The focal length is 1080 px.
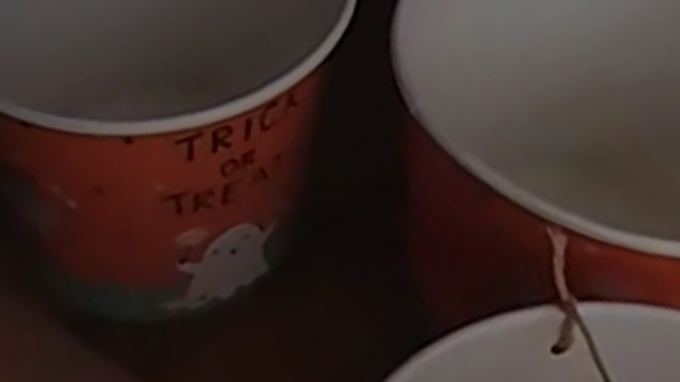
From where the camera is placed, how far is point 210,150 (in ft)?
1.187

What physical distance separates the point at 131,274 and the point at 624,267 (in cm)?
18.5

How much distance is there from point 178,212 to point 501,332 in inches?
5.35

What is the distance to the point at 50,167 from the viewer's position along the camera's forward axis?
364mm

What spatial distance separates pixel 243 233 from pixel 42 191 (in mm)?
82

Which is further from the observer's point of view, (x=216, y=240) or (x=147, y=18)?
(x=147, y=18)

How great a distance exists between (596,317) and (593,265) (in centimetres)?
3.7

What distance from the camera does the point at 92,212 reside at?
38.6 centimetres

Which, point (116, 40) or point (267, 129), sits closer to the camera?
point (267, 129)

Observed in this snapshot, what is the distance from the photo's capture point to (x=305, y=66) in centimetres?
35.7

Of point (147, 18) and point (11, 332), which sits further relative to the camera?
point (147, 18)

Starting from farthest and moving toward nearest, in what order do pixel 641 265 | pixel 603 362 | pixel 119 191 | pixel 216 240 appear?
pixel 216 240 > pixel 119 191 > pixel 641 265 > pixel 603 362

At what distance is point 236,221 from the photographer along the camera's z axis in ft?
1.345

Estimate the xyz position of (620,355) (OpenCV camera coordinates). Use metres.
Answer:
(0.073, 0.043, 0.300)

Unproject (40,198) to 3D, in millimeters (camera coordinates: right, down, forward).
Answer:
(-108, 3, 383)

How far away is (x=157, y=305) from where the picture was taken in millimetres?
439

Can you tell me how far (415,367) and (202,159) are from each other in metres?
0.117

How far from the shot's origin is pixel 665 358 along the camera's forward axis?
11.79 inches

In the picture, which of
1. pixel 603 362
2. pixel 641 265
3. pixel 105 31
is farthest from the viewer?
pixel 105 31

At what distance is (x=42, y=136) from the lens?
0.348 m

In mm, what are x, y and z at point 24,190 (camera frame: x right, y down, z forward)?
(-113, 0, 381)

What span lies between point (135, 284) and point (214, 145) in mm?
91

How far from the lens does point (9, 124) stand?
13.64 inches
